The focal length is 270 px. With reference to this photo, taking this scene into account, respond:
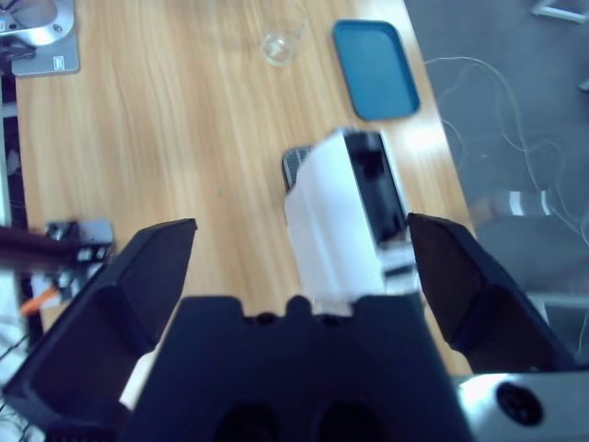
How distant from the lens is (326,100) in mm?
557

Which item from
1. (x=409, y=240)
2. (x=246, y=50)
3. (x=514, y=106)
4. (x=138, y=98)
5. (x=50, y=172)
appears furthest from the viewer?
(x=514, y=106)

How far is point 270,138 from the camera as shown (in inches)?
20.10

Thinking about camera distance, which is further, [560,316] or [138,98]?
[560,316]

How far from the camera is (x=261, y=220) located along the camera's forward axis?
48.3 centimetres

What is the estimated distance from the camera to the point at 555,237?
1759 mm

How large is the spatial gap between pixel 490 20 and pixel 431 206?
227.4 cm

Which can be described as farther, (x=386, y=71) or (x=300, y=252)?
(x=386, y=71)

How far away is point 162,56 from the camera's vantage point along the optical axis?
1.566 ft

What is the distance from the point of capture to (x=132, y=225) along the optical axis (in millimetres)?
425

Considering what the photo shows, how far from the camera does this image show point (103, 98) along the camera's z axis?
0.44m

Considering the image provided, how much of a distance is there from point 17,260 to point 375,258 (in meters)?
0.36

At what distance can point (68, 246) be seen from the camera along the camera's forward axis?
0.34 metres

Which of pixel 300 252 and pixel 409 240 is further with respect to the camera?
pixel 300 252

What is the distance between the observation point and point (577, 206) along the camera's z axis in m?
1.87

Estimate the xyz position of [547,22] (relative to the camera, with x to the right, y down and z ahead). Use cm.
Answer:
(205.2, -176.5, 215.3)

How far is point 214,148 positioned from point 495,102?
2.08m

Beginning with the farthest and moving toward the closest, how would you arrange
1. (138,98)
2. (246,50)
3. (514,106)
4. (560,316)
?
(514,106) > (560,316) > (246,50) > (138,98)

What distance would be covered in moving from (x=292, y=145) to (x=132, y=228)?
0.31m

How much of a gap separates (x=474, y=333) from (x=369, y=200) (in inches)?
9.04

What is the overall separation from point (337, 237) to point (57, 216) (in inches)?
16.17

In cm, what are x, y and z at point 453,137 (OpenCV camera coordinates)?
(91.2, -57.7, 163.8)

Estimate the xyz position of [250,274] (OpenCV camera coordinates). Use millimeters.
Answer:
(-86, 70, 463)
